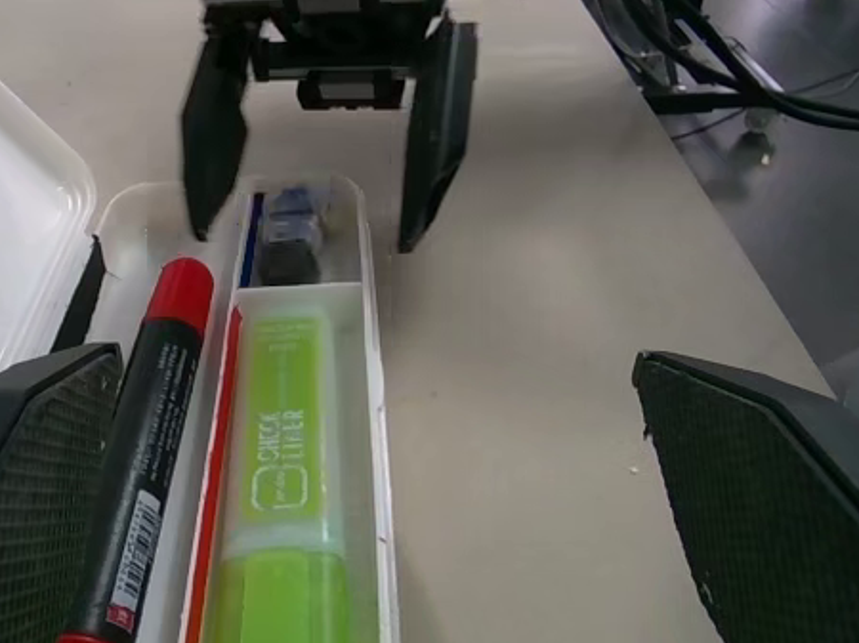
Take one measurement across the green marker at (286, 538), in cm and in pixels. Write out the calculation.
Real span ≈ 2.6 cm
Edge pixels: (222, 538), (342, 538)
Span in the image = 342 - 222 = 120 px
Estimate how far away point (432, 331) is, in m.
0.214
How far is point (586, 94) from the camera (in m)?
0.313
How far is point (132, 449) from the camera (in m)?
0.171
